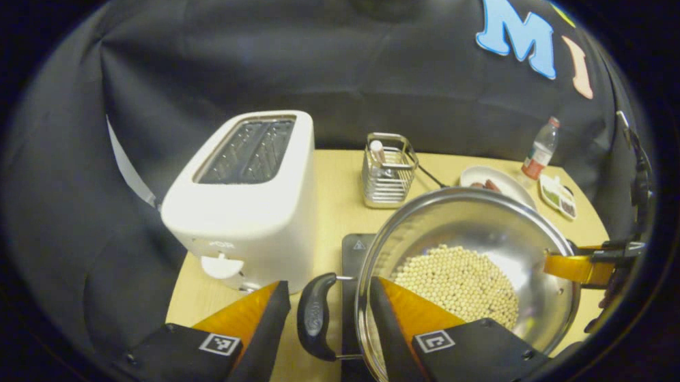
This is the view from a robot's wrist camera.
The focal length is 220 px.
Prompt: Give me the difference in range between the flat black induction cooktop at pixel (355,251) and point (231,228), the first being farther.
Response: 12.4 centimeters

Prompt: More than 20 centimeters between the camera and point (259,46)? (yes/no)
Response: Yes

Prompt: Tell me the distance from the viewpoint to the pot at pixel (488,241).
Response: 22.6 centimeters

